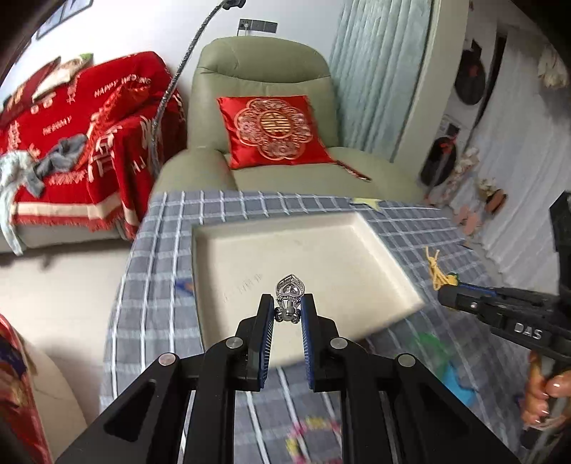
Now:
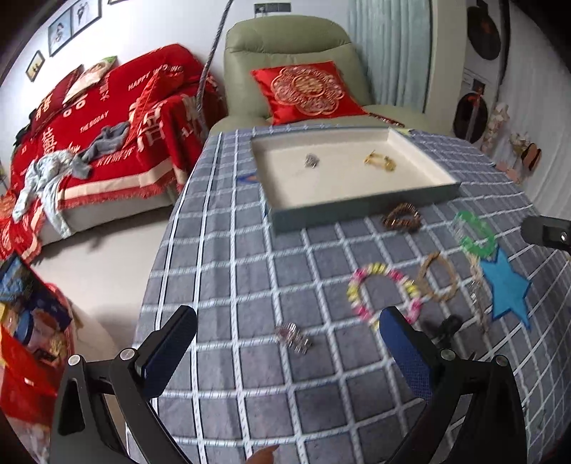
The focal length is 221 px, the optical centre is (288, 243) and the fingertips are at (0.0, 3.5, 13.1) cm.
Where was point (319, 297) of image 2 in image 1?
[262, 453]
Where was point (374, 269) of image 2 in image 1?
[314, 426]
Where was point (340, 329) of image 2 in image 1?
out of view
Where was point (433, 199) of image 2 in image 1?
[392, 324]
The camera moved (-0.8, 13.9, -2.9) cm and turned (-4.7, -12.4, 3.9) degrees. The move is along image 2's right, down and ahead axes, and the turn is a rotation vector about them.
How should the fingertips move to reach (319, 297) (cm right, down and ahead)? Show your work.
Match in image 1: (262, 453)
Lens distortion: too large to triangulate
Estimated depth ≈ 18.9 cm
Right of the camera = (x - centre x) * depth / focal length = (319 - 288) * 18.9 / 221 = 2.7 cm
Down from the camera = (y - centre y) * depth / focal length = (297 - 243) * 18.9 / 221 = 4.6 cm
Offset = (right, down, depth) - fingertips = (2.7, 4.6, 18.9) - (0.0, 3.5, 13.1) = (2.7, 1.1, 5.8) cm
Would closing now pinch that exact spot? no
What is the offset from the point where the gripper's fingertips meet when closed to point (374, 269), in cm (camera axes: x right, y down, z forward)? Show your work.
Match in image 1: (314, 426)
Lens distortion: too large to triangulate
Estimated depth ≈ 19.7 cm
Right of the camera ≈ 8.2 cm
Down from the camera ≈ 2.4 cm
Offset = (right, down, depth) - fingertips = (8.2, 2.4, 19.7) - (0.0, 3.5, 13.1) = (8.2, -1.1, 6.6) cm
Would closing now pinch that exact spot? no
